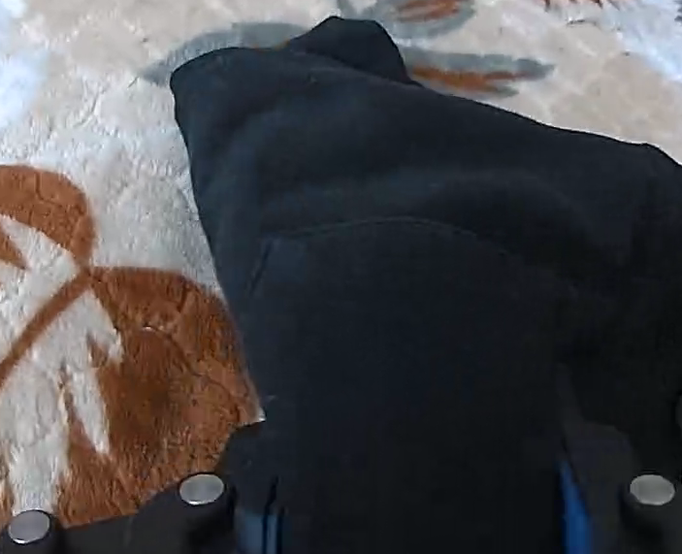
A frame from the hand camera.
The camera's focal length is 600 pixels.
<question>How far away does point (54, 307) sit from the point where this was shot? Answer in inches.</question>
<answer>5.3 in</answer>
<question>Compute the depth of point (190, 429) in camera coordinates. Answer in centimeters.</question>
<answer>13.5 cm</answer>
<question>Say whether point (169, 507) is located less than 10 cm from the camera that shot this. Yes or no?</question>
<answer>yes</answer>
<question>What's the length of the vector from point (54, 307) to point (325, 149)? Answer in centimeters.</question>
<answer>7.8 cm</answer>
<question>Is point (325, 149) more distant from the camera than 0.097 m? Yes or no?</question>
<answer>yes</answer>
